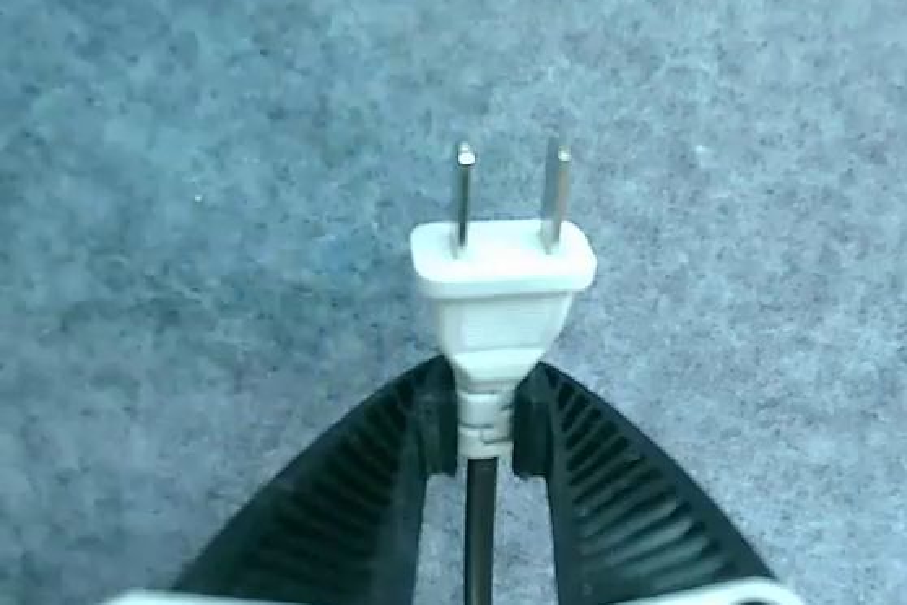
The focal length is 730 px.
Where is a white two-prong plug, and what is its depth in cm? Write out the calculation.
Pixel: (499, 280)
Edge pixels: (432, 311), (594, 272)
Apparent size = √((594 - 432)² + (311 - 272)²) = 167 px
Physical size ≈ 2.4 cm
Depth = focal length × physical size / apparent size = 730 × 2.4 / 167 = 10.5 cm
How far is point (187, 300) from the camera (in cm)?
13.6
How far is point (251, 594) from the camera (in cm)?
7.7
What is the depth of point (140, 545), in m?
0.140
